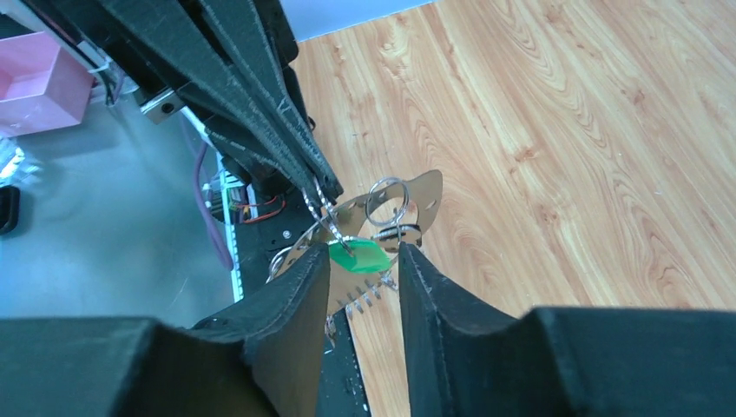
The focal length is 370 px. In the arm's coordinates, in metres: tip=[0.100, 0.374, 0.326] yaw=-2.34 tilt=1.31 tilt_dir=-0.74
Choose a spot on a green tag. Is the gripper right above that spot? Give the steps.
Green tag: at (369, 261)
Where the gripper would land: (349, 252)
Error right in the picture ≈ 0.007 m
Error up in the picture ≈ -0.002 m
Picture right, in the arm's axes = (cos(yaw), sin(yaw)) = (cos(-2.34), sin(-2.34)) = (-0.696, -0.718)
Picture up, in the arm's axes = (-sin(yaw), cos(yaw)) = (0.718, -0.696)
Move = error right × picture right + error up × picture up = 0.007 × (-0.696, -0.718) + (-0.002) × (0.718, -0.696) = (-0.006, -0.004) m
Goal = tip + move = (0.100, 0.374) + (-0.006, -0.004) = (0.094, 0.370) m
Distance to move = √((-0.006)² + (-0.004)²) = 0.007 m
Lined up (within 0.02 m)? 0.007 < 0.02, so yes
